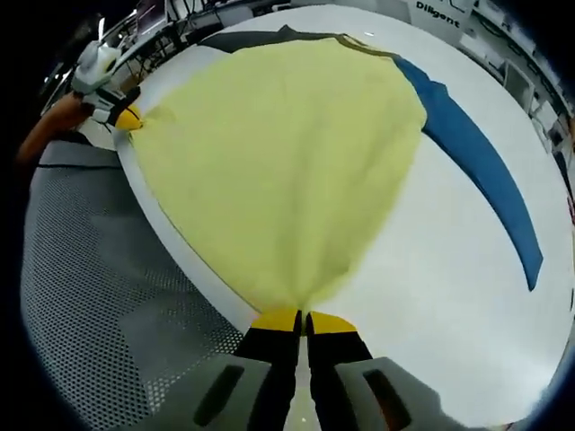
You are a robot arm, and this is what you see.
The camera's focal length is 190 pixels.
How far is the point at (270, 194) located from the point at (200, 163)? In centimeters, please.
8.3 cm
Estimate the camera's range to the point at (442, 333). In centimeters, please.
10.6 cm
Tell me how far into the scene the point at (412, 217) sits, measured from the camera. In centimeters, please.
13.5 cm
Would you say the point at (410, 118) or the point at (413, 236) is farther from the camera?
the point at (410, 118)
